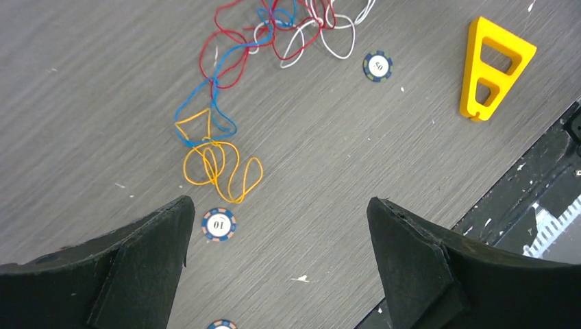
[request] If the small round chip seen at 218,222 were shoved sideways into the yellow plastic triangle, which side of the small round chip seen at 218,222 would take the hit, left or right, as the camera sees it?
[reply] right
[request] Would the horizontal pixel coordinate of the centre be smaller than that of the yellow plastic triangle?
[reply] yes
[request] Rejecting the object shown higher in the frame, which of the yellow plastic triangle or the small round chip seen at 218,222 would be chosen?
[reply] the small round chip
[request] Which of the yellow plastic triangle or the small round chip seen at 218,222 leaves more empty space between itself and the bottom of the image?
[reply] the yellow plastic triangle
